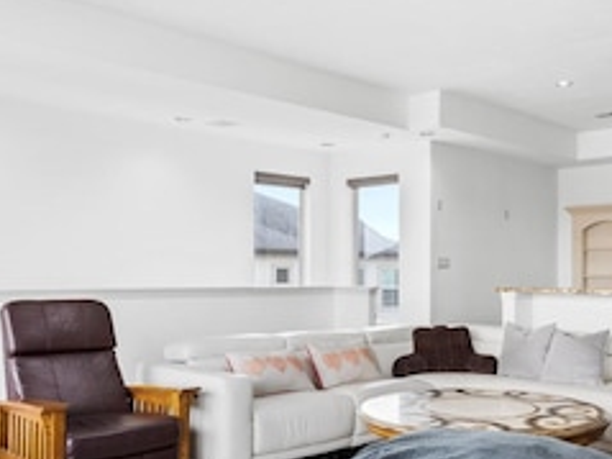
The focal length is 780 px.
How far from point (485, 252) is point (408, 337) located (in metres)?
2.54

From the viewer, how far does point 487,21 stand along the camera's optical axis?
16.7ft

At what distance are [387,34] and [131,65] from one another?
173cm

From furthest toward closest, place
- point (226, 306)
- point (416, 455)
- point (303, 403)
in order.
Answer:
point (226, 306), point (303, 403), point (416, 455)

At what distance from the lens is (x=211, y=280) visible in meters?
8.13

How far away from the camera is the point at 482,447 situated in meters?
2.23

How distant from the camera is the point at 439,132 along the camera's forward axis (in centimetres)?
710

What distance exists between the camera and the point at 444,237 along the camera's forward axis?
7.62 m

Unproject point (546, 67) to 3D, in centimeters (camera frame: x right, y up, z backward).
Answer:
(191, 126, -607)

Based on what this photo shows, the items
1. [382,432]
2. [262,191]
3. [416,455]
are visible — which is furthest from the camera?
[262,191]

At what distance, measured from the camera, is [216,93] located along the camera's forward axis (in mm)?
5930

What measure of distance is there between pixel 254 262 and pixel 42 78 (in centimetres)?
333

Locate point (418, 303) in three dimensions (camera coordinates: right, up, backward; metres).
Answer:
(1.13, -0.74, -7.53)

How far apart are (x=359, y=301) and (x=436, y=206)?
1272 mm

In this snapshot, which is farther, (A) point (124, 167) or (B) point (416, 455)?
(A) point (124, 167)

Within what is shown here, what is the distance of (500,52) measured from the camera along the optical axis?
5729 millimetres

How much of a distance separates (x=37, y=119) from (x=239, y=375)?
3816mm

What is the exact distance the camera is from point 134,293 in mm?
6372

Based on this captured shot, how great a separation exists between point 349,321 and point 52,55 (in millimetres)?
4152

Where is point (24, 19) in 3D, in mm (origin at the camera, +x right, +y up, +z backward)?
(-1621, 1208, -4786)

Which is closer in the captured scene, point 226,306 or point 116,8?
point 116,8

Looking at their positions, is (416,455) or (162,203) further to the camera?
(162,203)

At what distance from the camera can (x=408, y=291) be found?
7684mm
